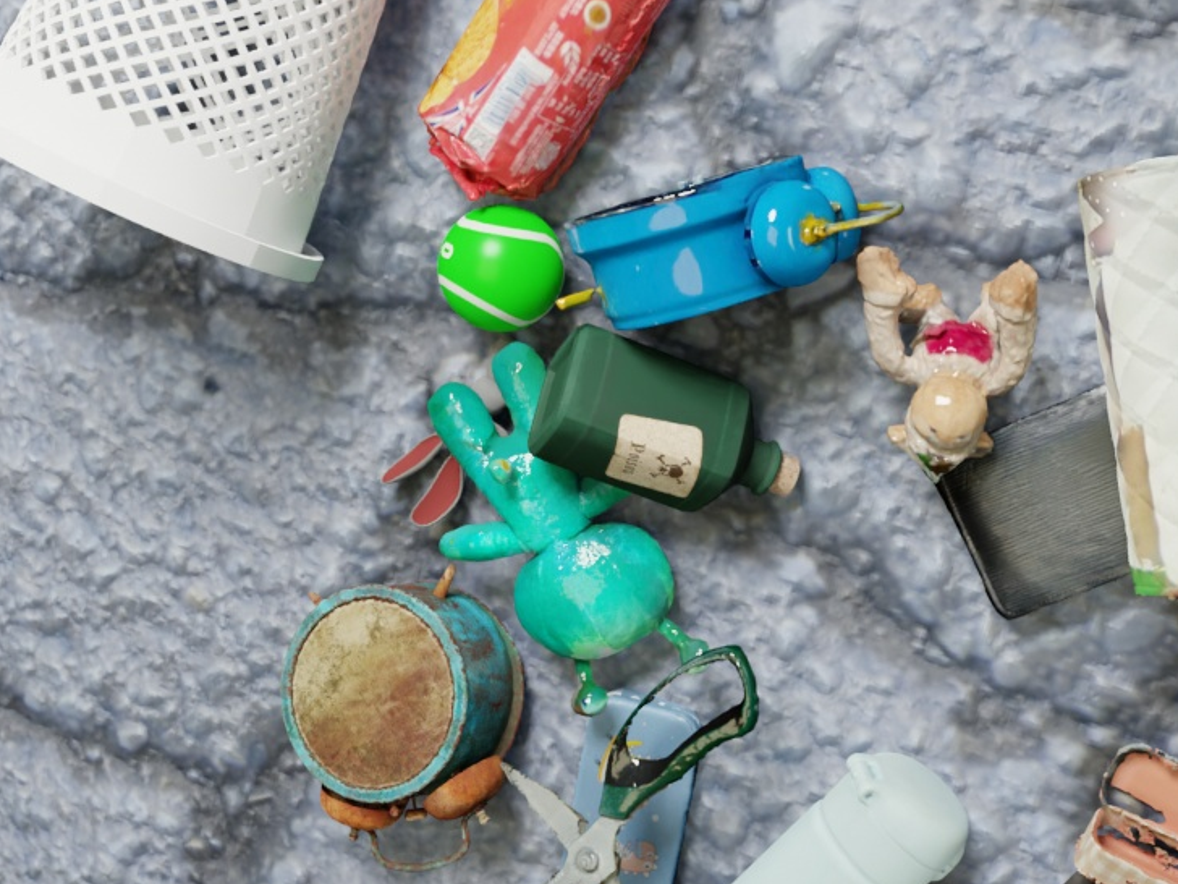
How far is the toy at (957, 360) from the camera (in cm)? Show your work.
Edge pixels: (871, 246), (938, 475)
Physical span ~ 11.1 cm
Span in the image = sqrt((938 - 871)**2 + (475 - 246)**2) = 239 px
Focal length ~ 1480 px
Distance = focal length * physical span / span in the image = 1480 * 11.1 / 239 = 68.7 cm
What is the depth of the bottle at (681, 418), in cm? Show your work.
Edge pixels: (544, 378), (797, 480)
Physical span ~ 13.5 cm
Span in the image = sqrt((797 - 544)**2 + (480 - 378)**2) = 273 px
Distance = focal length * physical span / span in the image = 1480 * 13.5 / 273 = 73.2 cm
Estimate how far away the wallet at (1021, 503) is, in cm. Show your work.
Edge pixels: (936, 488), (1108, 419)
Physical span ~ 8.8 cm
Span in the image = sqrt((1108 - 936)**2 + (488 - 419)**2) = 185 px
Distance = focal length * physical span / span in the image = 1480 * 8.8 / 185 = 70.4 cm
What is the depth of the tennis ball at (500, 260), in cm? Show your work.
Edge pixels: (436, 268), (564, 268)
Physical span ~ 6.6 cm
Span in the image = 564 - 436 = 128 px
Distance = focal length * physical span / span in the image = 1480 * 6.6 / 128 = 76.3 cm
